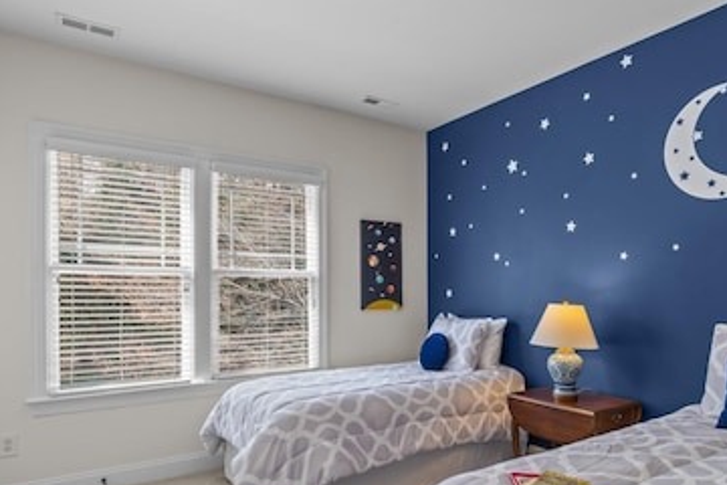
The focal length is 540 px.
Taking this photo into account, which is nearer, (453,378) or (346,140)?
(453,378)

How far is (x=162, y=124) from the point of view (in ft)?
12.4

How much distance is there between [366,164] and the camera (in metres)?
4.60

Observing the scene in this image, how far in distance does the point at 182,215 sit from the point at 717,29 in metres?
3.38

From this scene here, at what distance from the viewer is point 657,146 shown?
9.84 feet

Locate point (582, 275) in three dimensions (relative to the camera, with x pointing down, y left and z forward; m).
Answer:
(0.23, -1.45, 3.39)

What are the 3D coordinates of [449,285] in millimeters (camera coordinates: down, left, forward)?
(387, -755, 4540)

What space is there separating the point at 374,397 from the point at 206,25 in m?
2.27

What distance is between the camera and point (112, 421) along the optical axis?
3.45 metres

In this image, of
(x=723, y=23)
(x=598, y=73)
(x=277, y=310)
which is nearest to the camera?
(x=723, y=23)

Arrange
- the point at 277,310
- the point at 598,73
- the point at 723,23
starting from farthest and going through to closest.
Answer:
the point at 277,310, the point at 598,73, the point at 723,23

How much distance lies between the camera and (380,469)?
2992mm

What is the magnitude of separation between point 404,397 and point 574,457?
4.51 feet

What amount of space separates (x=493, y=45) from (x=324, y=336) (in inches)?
94.5

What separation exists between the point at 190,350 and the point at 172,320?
239 millimetres

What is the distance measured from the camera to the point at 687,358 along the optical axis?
275 cm

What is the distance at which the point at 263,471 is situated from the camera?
8.68 ft

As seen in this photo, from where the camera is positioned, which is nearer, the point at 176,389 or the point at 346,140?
the point at 176,389

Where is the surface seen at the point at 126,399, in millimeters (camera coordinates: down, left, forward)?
(1012, 1484, 3503)

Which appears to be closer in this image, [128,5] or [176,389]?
[128,5]

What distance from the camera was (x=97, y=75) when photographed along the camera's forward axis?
11.9ft

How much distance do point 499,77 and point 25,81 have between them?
2.92m

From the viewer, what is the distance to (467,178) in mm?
4424
